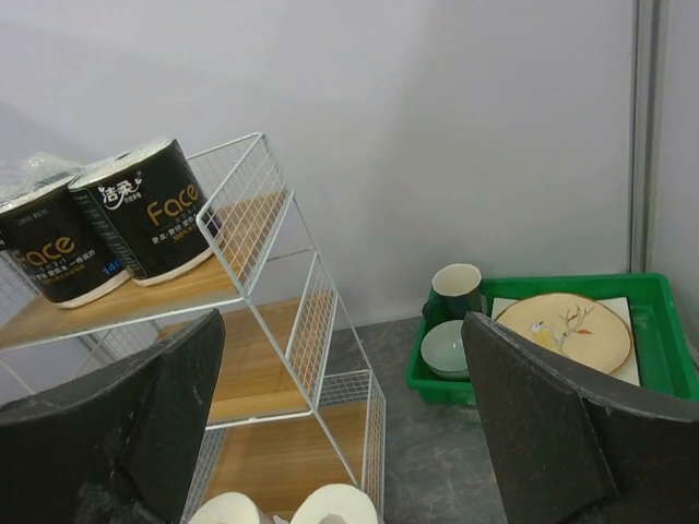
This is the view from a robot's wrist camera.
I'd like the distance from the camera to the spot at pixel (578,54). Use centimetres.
59.0 centimeters.

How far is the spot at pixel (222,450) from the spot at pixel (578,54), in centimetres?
83.2 centimeters.

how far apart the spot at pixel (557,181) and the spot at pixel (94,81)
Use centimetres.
77.6 centimeters.

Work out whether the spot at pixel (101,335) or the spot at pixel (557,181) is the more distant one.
The spot at pixel (101,335).

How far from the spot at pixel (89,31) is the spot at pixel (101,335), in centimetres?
69.7 centimeters.

